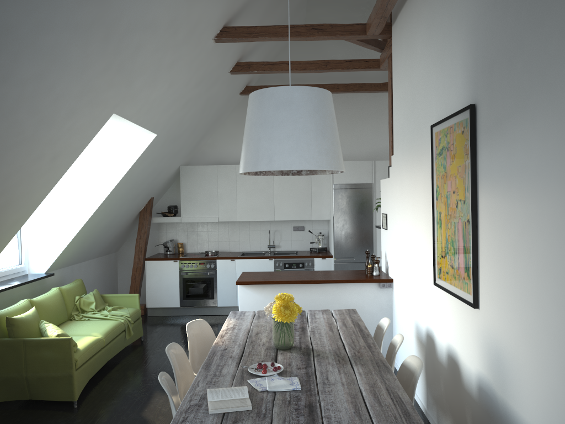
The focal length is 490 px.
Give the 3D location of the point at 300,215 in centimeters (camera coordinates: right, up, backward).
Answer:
(30, -6, -783)

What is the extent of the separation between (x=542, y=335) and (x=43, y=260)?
5496 millimetres

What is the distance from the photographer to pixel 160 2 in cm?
373

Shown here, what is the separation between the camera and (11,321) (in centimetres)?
432

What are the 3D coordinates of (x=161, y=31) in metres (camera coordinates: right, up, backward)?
(-1.00, 1.50, -4.07)

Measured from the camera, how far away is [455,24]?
3143 millimetres

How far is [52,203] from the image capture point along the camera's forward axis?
19.3 feet

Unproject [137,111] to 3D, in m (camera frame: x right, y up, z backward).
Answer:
(-1.43, 0.99, -4.83)

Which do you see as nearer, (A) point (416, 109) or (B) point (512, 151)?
(B) point (512, 151)

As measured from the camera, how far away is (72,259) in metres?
6.45

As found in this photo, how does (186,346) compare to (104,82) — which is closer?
(104,82)

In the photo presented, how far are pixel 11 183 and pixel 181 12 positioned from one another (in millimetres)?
1946

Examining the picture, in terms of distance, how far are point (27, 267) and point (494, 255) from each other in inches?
210

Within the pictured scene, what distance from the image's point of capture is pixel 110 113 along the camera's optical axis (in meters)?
4.34

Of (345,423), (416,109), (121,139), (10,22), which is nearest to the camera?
(345,423)

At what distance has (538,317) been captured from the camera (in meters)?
2.15

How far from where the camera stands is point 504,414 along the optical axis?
2.52 meters

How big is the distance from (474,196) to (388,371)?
44.0 inches

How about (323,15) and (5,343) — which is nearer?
(5,343)

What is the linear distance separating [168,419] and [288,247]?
4562mm

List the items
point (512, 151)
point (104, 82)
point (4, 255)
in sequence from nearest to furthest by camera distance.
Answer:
point (512, 151) < point (104, 82) < point (4, 255)

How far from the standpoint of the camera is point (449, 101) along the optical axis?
3.29 meters

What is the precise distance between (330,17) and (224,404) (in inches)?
280
